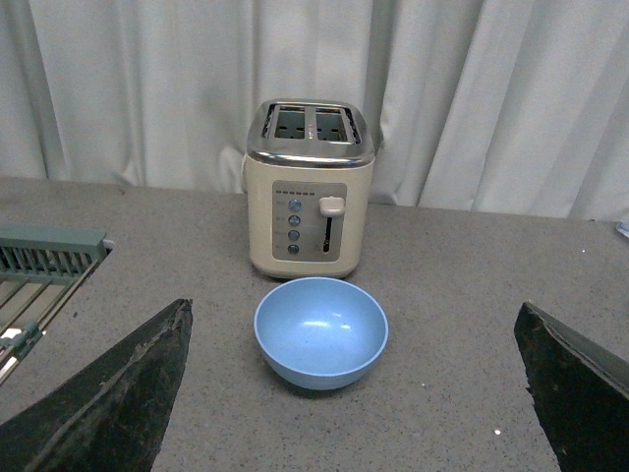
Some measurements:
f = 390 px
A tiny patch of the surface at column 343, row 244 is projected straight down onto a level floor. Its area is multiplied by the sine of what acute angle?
About 2 degrees

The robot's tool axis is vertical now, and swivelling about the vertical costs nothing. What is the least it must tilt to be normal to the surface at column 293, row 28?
About 87 degrees

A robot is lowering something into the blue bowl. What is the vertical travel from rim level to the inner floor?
About 5.5 centimetres

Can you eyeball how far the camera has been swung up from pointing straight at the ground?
About 58 degrees

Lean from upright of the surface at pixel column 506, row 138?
About 0 degrees

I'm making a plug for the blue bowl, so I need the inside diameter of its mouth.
About 13.0 centimetres

